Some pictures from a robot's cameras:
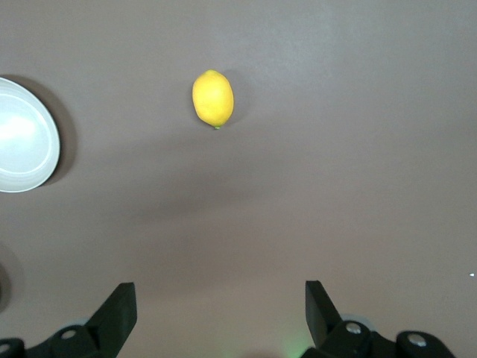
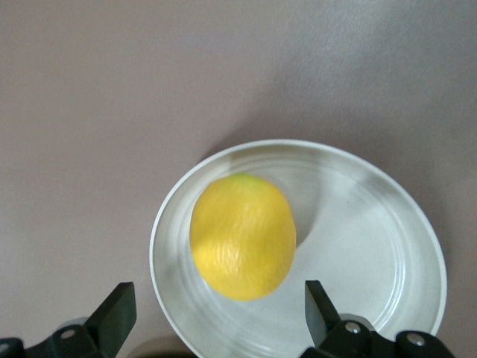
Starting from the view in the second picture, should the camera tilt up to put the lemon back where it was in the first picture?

No.

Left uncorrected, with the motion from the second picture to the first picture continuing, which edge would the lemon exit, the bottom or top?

Top.

